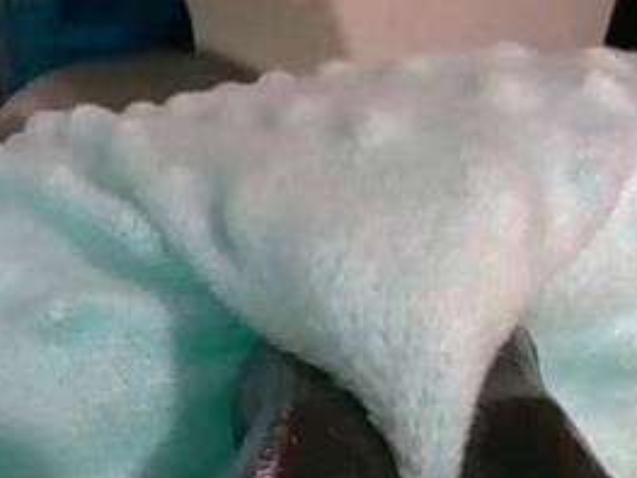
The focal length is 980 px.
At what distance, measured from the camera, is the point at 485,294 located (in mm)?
77

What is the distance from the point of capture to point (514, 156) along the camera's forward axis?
0.319 ft

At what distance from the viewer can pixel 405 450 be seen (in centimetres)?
7.1

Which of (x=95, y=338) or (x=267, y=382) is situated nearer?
(x=267, y=382)

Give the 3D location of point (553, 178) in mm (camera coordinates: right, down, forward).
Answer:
(23, -6, 98)

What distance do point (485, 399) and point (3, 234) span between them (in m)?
0.076

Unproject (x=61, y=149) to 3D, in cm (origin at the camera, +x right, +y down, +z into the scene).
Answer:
(-3.5, -1.2, 13.7)

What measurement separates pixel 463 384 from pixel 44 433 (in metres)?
0.050

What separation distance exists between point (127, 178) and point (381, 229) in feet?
0.160

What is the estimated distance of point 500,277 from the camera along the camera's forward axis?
80mm

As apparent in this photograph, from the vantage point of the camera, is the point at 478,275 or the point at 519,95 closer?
the point at 478,275

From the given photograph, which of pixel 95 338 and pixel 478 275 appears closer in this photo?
pixel 478 275

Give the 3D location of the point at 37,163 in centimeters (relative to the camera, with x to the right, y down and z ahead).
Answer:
(-3.8, -1.0, 13.5)

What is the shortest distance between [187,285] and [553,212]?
0.039 metres

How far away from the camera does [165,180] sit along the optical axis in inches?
4.53

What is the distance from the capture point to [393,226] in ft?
0.268

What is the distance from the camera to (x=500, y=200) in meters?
0.087

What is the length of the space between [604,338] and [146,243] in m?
0.051

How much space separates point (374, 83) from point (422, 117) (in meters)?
0.018

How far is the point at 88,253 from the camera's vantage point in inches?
4.67

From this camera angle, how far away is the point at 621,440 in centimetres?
11.5
